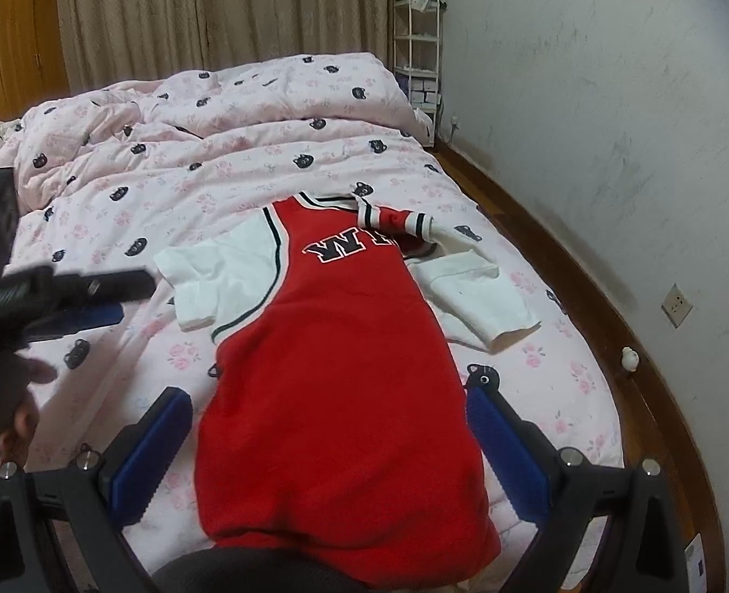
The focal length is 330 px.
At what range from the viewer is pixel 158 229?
36.5 cm

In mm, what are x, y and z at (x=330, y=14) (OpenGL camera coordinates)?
(-145, 1656, -1438)

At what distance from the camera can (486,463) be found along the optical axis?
7.52 inches

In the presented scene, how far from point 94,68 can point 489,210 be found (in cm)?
247.2

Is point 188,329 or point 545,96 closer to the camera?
point 188,329

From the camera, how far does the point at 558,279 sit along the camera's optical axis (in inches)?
44.16

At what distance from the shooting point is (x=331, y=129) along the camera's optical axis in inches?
21.23

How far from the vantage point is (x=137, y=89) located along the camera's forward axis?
64.5cm

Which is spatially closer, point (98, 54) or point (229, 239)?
point (229, 239)

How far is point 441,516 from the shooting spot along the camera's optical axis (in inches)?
6.44

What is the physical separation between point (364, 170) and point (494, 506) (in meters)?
0.419

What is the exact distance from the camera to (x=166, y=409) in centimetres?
8.9

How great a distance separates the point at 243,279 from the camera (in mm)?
295

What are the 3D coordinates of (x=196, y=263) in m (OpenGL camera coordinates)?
(-0.169, 0.033, -0.306)

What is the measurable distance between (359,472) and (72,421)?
0.233 meters

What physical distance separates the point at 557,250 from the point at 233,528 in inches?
51.47

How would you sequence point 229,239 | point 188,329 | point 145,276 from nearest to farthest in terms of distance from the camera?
point 145,276 → point 188,329 → point 229,239

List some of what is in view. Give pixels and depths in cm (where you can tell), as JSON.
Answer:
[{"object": "pink duvet", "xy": [229, 155], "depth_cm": 46.3}, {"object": "white wall", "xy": [607, 90]}, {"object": "wooden wardrobe", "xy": [8, 52]}, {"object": "white shelf rack", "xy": [418, 52], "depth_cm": 159.2}]
